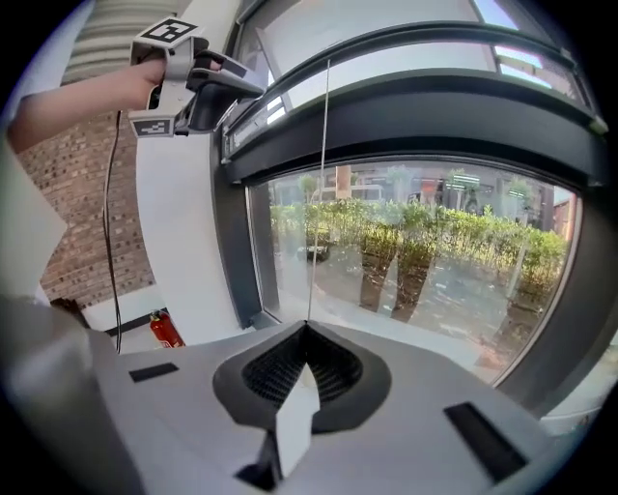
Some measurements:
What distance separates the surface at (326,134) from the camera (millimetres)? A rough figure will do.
192 millimetres
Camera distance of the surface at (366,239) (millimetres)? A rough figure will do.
322 millimetres
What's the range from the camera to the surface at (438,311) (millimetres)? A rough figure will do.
243 millimetres
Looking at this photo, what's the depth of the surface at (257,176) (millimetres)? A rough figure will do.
386 millimetres
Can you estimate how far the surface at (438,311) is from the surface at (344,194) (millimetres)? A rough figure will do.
345 millimetres
